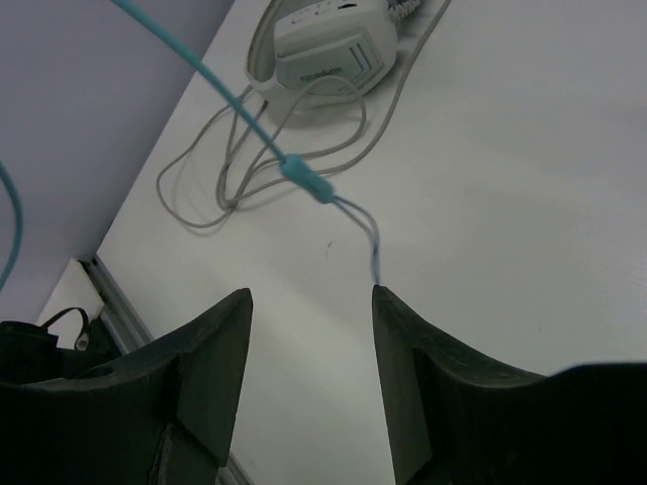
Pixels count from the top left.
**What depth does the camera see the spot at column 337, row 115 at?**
38.7cm.

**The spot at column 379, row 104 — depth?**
35.6cm.

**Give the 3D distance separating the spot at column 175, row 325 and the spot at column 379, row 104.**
31.2cm.

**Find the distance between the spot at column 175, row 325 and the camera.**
43.5cm.

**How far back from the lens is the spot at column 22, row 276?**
63.3cm.

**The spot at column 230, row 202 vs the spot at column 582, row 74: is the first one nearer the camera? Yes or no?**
No.

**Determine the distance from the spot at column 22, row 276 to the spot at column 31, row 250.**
4.7cm.

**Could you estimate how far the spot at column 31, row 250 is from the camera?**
62.6cm.

